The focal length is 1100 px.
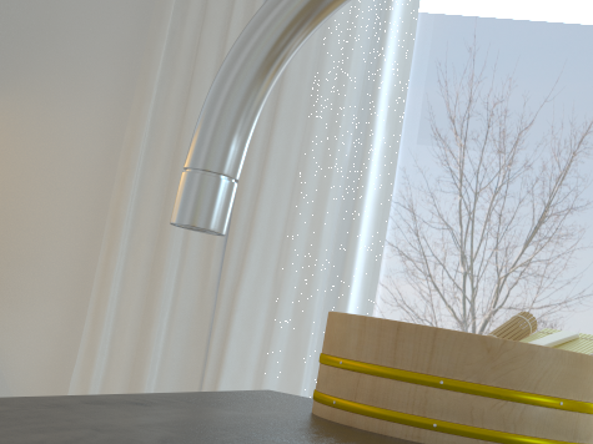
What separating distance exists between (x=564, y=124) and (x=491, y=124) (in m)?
0.18

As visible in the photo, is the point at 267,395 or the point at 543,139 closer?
the point at 267,395

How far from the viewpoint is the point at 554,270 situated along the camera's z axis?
2.81m

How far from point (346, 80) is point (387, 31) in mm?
162

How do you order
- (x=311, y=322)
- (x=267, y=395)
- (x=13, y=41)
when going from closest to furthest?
(x=267, y=395)
(x=311, y=322)
(x=13, y=41)

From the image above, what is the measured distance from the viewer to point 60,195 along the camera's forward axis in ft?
10.1

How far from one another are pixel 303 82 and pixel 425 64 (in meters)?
0.34

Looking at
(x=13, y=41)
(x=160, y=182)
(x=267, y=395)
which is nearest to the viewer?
(x=267, y=395)

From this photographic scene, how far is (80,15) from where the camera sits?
10.3ft

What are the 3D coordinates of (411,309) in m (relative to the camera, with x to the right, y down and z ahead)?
(0.30, 0.23, 2.89)

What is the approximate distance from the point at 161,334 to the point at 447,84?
998 millimetres

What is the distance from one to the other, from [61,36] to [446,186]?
1.18m

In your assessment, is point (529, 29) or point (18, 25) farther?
point (18, 25)

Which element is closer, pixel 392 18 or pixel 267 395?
pixel 267 395

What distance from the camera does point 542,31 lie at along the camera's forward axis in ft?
9.53

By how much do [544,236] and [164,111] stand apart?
3.44 ft

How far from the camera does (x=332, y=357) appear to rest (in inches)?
55.9

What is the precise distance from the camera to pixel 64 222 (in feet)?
10.1

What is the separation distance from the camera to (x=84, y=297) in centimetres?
303

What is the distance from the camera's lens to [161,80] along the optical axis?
3.00 metres

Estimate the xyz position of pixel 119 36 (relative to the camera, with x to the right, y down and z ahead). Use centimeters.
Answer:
(-50, -53, 311)

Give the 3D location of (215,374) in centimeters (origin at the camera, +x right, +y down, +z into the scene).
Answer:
(-21, 39, 278)

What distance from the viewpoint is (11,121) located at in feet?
10.4
